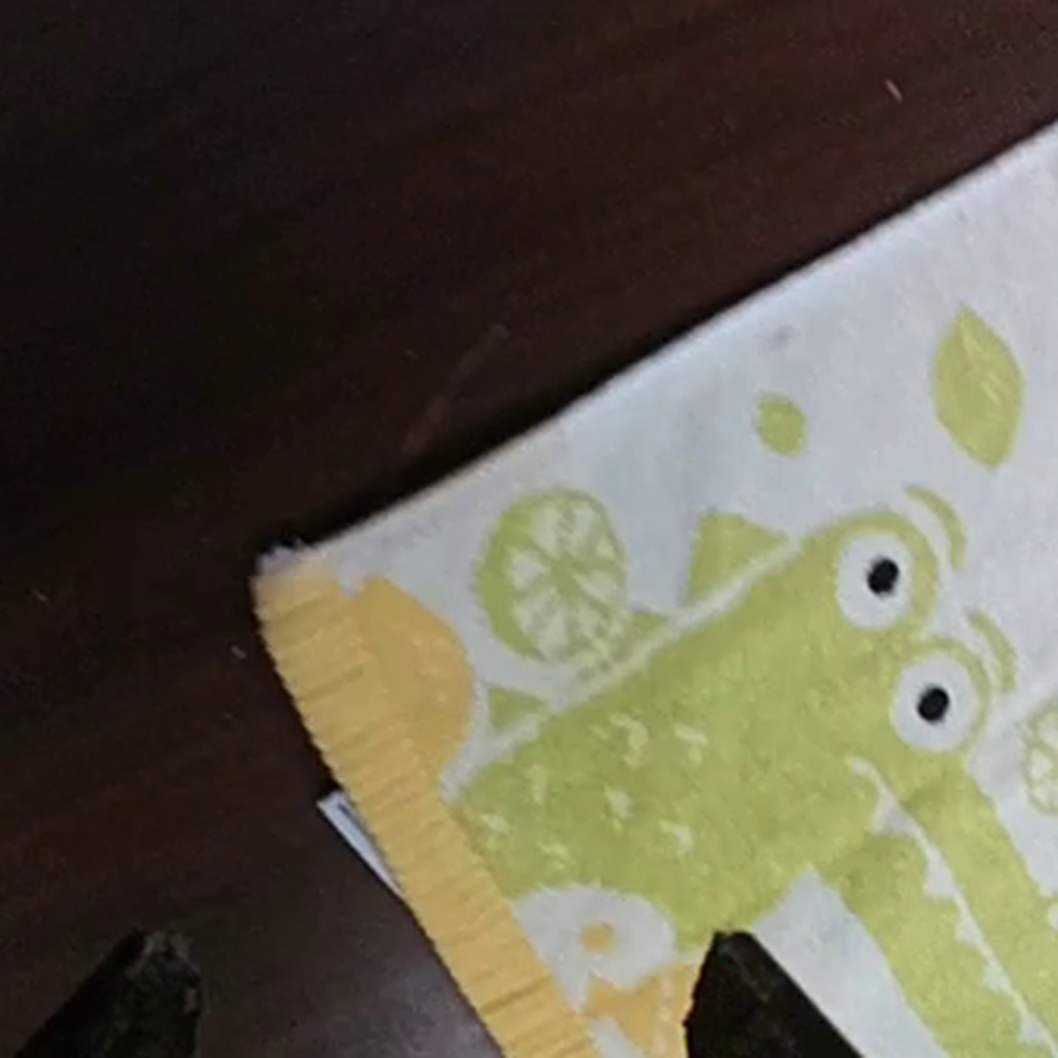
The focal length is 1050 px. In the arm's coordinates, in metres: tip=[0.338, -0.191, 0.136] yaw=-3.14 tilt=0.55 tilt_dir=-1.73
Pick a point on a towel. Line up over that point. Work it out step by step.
Towel: pixel (934, 633)
Where the gripper would land: (381, 760)
Offset right in the image ≈ 0.133 m
Offset up in the image ≈ 0.023 m
Image right, in the arm's axes = (cos(yaw), sin(yaw)) = (cos(-3.14), sin(-3.14)) = (-1.000, -0.002)
Image up, in the arm's axes = (-sin(yaw), cos(yaw)) = (0.002, -1.000)
Move = offset right · image right + offset up · image up = 0.133 · (-1.000, -0.002) + 0.023 · (0.002, -1.000) = (-0.133, -0.023) m
Goal = tip + move = (0.338, -0.191) + (-0.133, -0.023) = (0.205, -0.214) m
Length of the move = √((-0.133)² + (-0.023)²) = 0.135 m
Lined up before the move (within 0.02 m)? 0.135 ≥ 0.02, so no
